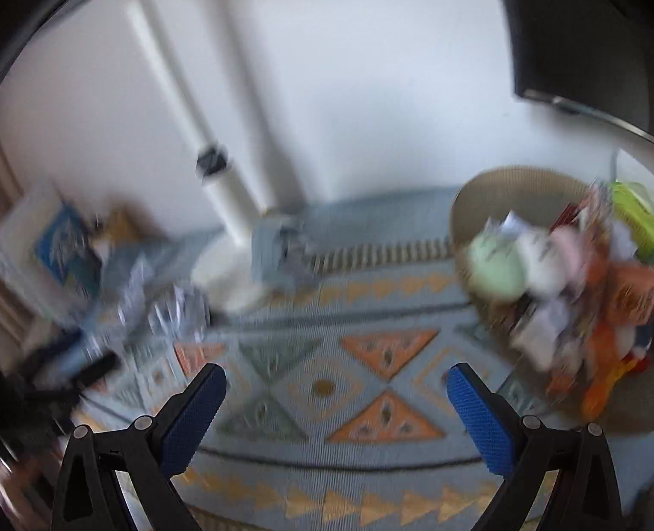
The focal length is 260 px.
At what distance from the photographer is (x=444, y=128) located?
268 mm

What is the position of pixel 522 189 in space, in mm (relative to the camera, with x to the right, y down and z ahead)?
(208, -86, 219)

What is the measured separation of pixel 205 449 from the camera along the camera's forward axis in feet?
0.552

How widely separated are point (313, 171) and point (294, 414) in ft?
0.931

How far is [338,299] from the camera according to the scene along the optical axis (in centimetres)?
24.4

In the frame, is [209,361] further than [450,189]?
No

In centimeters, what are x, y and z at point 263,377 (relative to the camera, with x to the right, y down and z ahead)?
(-5.5, 9.5, 20.7)

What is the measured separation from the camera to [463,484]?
110 millimetres

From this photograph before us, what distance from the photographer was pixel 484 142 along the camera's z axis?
0.880 ft

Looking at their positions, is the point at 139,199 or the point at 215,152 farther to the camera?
the point at 139,199

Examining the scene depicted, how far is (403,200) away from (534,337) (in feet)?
0.762

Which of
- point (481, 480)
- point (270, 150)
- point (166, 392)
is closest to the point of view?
point (481, 480)

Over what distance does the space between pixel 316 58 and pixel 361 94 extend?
66mm

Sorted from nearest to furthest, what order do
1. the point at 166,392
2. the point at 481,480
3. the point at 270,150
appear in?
the point at 481,480, the point at 166,392, the point at 270,150

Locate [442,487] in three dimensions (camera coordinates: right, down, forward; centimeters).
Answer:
(7.5, 14.3, 11.4)

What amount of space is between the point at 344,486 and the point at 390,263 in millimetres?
202

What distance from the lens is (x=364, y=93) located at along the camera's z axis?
0.252 m

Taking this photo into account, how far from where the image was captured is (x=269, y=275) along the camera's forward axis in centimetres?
25.6

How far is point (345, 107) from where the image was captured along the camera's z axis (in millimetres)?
267

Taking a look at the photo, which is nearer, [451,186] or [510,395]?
[510,395]

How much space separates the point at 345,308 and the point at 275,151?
219 mm

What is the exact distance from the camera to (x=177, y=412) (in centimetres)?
6.5

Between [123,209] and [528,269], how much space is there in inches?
23.88
